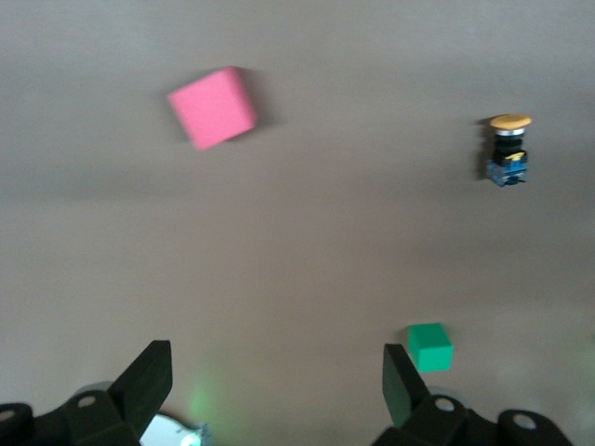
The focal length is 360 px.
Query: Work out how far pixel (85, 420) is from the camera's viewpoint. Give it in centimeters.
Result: About 9.5 cm
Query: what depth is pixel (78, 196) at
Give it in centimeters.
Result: About 44.7 cm
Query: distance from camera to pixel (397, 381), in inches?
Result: About 5.0 in
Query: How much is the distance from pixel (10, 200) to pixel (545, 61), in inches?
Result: About 25.7 in
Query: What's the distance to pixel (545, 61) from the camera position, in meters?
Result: About 0.395 m
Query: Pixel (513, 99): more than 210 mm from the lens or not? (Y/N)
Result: Y
